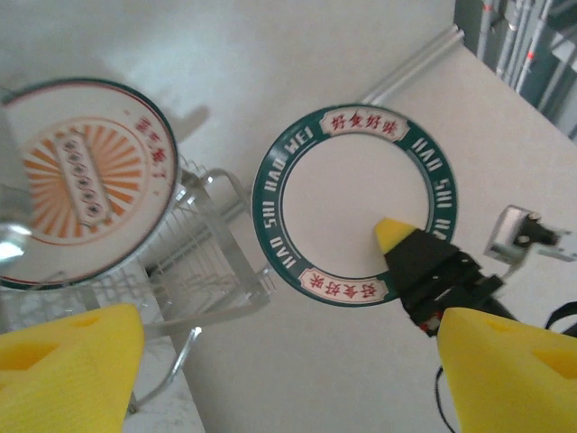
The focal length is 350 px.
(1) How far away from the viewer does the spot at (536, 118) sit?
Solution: I'd say 68.1 centimetres.
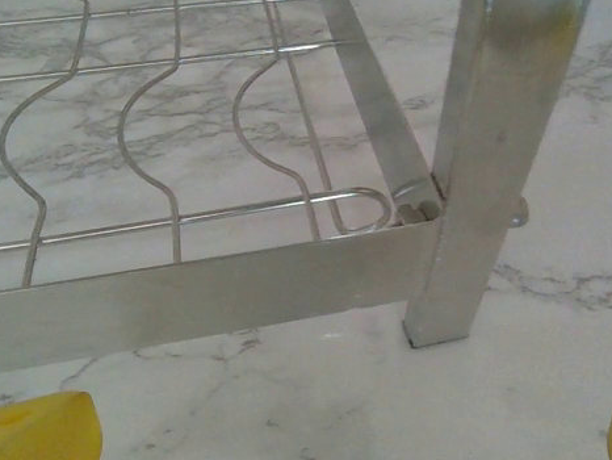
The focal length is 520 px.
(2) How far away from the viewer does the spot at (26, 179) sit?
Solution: I'd say 22.2 centimetres.
